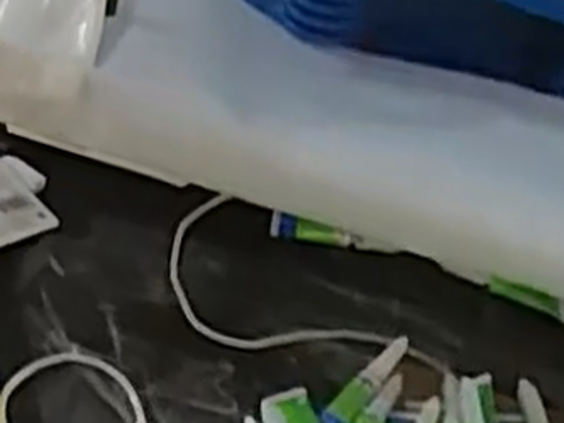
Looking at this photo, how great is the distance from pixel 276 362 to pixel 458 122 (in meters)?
0.17

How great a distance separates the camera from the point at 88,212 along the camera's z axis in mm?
687

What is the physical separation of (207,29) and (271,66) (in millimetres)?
36

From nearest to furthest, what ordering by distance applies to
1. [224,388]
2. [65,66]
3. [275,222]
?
[65,66], [224,388], [275,222]

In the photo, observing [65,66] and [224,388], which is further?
[224,388]

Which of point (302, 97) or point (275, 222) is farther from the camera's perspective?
point (275, 222)

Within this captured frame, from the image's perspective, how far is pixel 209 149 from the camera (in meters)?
0.55

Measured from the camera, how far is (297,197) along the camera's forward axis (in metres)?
0.56

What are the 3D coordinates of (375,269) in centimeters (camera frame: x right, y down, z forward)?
(5.5, 3.5, 71.7)

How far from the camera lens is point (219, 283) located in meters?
0.67

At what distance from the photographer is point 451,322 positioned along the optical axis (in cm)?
71.2

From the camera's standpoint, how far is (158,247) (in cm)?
68.1

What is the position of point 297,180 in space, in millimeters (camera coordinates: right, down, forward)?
(7, -15, 557)

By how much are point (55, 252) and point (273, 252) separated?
13.1 cm

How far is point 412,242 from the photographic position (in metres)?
0.56

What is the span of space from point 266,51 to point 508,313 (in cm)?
25.4

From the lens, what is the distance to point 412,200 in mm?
554

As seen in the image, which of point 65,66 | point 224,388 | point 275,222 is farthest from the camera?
point 275,222

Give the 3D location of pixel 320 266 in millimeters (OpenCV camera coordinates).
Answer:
(23, 33, 712)

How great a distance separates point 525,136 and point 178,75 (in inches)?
6.43

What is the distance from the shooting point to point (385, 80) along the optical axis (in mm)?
567

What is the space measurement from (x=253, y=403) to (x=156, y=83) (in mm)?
188
